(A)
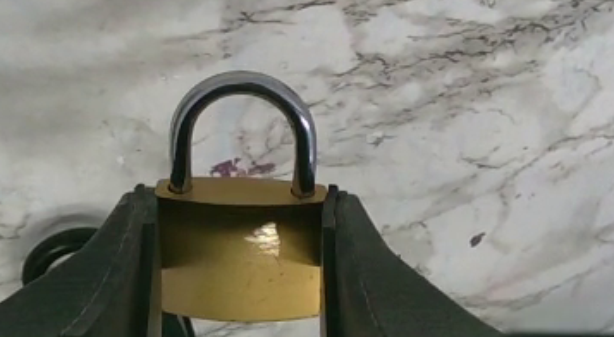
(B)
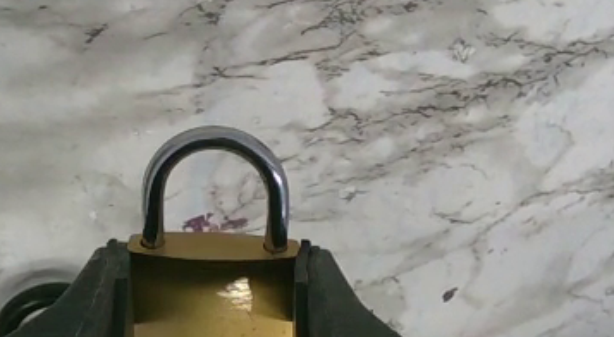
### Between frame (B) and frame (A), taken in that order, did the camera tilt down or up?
Down

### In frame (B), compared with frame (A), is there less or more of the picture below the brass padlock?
Less

